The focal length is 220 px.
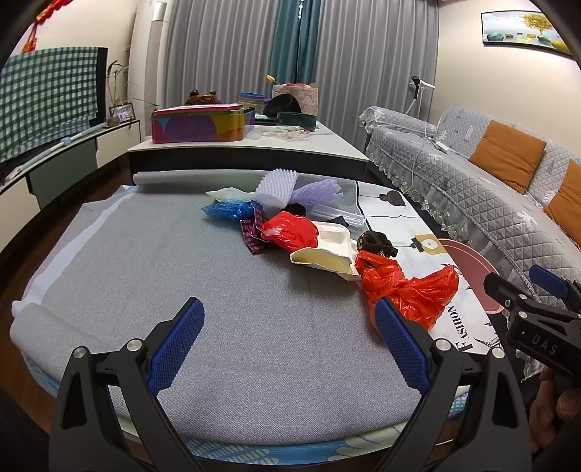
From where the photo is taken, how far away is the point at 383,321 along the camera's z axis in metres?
0.096

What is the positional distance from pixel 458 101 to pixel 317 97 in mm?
1654

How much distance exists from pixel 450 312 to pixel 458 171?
0.766m

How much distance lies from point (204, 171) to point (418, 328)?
470 millimetres

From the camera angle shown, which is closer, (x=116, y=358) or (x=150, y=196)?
(x=116, y=358)

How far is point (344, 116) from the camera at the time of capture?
2025 millimetres

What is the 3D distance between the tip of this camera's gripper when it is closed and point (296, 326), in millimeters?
109

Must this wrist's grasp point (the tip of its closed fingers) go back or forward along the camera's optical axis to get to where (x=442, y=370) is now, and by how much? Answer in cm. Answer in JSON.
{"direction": "back", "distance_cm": 8.1}

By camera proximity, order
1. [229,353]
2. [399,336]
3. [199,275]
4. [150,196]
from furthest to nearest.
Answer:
[150,196] > [199,275] > [229,353] > [399,336]

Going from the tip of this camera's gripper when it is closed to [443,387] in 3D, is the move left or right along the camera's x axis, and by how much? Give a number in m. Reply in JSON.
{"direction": "right", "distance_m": 0.045}

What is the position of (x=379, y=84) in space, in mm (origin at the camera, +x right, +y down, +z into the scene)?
(927, -1597, 1805)

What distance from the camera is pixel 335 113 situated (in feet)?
6.623

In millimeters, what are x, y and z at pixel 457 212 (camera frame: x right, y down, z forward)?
(671, -97, 714)

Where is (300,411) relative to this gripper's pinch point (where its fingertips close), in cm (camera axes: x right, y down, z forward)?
(0.8, 11.1, 1.5)

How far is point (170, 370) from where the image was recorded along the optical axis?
0.215ft

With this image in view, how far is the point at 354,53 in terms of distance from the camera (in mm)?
1624

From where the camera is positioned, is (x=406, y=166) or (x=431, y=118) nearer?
(x=406, y=166)

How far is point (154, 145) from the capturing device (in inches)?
17.25

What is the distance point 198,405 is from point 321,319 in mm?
156

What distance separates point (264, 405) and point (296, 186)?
402mm

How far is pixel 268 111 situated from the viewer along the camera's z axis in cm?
79.8

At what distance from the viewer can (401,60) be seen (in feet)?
5.276

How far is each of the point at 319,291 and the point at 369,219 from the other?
22.3 centimetres

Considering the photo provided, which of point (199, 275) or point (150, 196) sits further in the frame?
point (150, 196)

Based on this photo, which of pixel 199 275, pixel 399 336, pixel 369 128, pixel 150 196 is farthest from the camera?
pixel 369 128

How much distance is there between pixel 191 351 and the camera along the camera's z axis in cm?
17.9

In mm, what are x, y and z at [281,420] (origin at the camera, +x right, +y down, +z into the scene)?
(-7, 150, 136)
